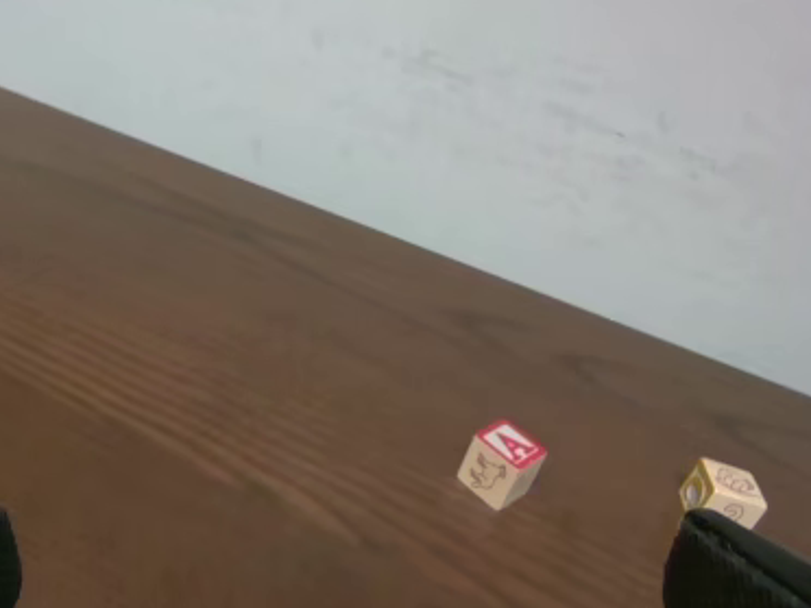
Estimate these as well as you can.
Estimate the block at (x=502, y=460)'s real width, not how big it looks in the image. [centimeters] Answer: 3.8
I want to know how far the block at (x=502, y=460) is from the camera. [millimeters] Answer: 363
